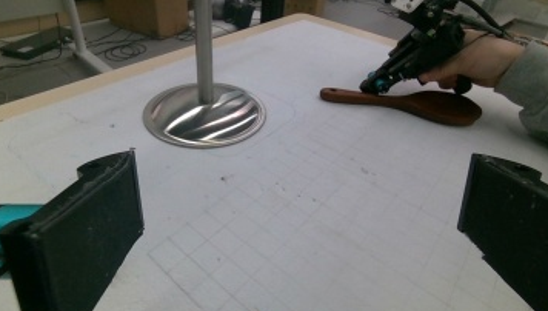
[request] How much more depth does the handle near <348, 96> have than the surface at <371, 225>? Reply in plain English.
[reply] 15.8 cm, approximately.
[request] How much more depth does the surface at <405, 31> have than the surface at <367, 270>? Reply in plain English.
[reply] 244.6 cm, approximately.
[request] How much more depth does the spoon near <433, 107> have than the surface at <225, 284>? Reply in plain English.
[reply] 20.8 cm, approximately.
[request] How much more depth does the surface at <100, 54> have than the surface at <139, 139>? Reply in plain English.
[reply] 148.3 cm, approximately.
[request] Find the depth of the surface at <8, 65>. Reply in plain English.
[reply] Its depth is about 169.1 cm.
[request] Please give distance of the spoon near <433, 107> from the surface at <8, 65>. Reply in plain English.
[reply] Somewhere around 207.8 cm.
